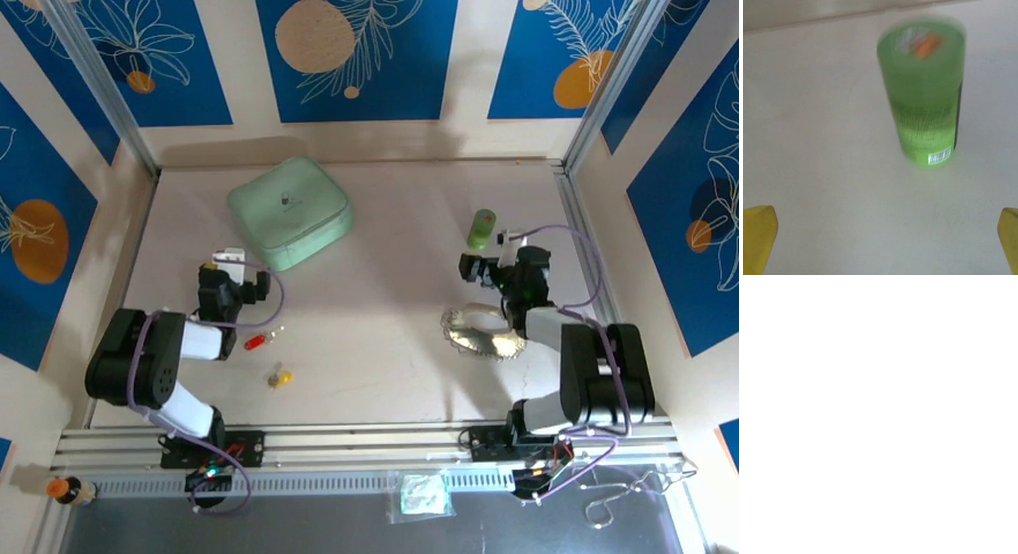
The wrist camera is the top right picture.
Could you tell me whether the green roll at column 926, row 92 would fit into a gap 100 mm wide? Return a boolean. True
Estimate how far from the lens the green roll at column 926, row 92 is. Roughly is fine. 12 cm.
